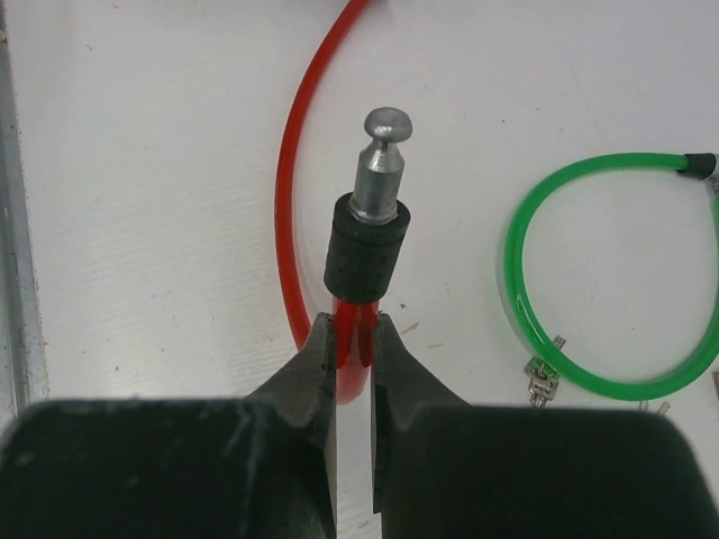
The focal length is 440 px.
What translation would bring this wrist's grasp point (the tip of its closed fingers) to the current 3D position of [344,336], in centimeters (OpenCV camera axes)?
(-0.3, 0.1, -2.1)

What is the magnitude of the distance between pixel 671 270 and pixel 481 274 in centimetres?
16.1

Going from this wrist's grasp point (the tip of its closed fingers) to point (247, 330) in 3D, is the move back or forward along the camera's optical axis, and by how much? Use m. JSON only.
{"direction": "forward", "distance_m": 0.141}

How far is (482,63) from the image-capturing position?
37.3cm

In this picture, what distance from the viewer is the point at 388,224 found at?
0.099 metres

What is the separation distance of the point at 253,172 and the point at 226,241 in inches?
2.22

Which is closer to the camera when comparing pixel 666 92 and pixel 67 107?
pixel 67 107

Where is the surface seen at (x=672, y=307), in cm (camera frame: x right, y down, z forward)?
(24.4, 2.7, 33.9)

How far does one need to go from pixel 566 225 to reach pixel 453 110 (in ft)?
0.425

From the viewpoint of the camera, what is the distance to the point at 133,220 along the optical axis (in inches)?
11.74

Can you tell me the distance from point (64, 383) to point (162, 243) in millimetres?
105

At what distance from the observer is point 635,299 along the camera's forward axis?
0.336m

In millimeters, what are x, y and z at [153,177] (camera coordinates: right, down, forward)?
(-147, -67, 308)

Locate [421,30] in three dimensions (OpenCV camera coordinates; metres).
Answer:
(0.052, -0.208, 0.373)

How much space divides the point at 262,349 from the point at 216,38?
0.811ft

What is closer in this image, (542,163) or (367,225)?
(367,225)

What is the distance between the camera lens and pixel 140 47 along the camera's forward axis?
33.2cm

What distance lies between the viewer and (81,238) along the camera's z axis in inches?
11.43

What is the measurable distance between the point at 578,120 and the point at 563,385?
223 millimetres

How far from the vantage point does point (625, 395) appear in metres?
0.301

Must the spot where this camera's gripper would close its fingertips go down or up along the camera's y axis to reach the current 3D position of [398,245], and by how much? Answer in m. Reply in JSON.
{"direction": "up", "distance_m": 0.024}

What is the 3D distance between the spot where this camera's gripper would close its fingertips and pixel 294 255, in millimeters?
168

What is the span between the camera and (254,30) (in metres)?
0.350

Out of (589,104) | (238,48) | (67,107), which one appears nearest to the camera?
(67,107)

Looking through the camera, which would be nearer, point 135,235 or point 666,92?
point 135,235

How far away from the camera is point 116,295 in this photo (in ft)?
0.933

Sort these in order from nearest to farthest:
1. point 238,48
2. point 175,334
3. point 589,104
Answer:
point 175,334 < point 238,48 < point 589,104
